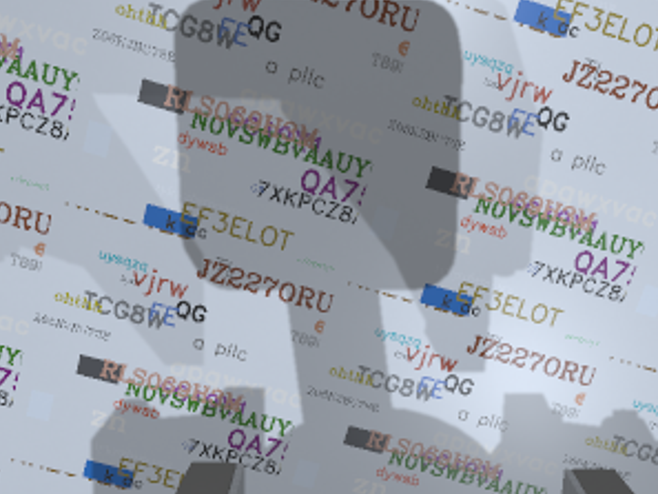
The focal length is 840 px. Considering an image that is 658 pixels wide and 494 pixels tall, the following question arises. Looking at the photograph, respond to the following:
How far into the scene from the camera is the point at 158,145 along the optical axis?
148 millimetres

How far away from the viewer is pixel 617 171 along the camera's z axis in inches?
5.81

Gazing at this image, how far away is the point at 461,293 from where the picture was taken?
153 mm

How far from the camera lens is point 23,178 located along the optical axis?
5.90 inches

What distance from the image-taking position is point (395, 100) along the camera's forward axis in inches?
5.73

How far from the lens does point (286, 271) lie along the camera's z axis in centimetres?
15.3

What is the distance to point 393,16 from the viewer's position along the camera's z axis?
5.61 inches

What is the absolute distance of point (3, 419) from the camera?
16.0 centimetres

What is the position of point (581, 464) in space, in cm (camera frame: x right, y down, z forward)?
(4.9, 4.2, 16.0)

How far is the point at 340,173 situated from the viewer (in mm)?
149
